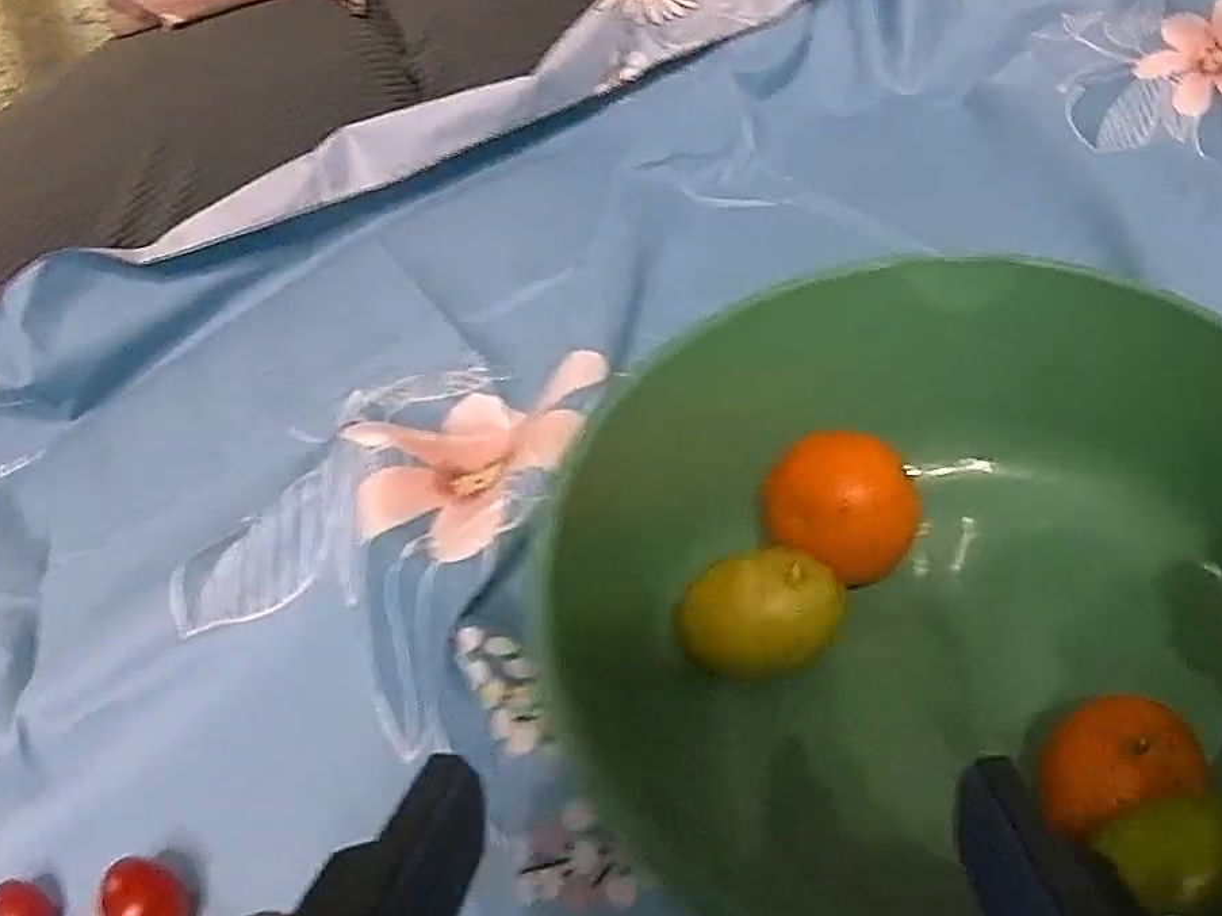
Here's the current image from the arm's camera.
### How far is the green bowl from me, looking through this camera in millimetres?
238

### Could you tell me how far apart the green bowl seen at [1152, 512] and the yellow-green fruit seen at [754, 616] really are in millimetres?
134

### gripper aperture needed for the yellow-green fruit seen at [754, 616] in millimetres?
43

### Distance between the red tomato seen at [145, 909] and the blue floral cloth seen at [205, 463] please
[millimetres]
223

